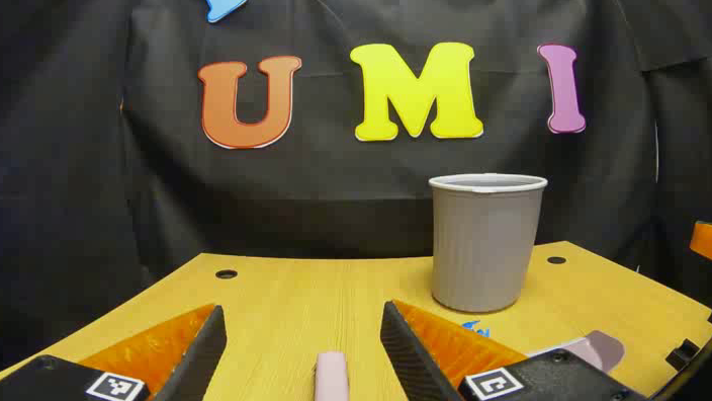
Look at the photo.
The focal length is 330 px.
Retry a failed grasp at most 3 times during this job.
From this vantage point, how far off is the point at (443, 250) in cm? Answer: around 47.0 centimeters
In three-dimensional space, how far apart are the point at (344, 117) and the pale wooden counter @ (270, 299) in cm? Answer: around 45.0 centimeters
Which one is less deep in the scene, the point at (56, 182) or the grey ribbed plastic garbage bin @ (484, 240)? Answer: the grey ribbed plastic garbage bin @ (484, 240)
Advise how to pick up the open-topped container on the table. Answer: Grip its rim gently.
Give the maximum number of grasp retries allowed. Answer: 3 retries
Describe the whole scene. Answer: A wooden table stands in front of a dark curtain decorated with colourful cut-out letters. A grey bin sits towards the back right, with a few smaller items nearer the camera. Black and orange gripper fingers with square markers reach in from the bottom edge.
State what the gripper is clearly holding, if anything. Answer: Nothing; its jaws are open.
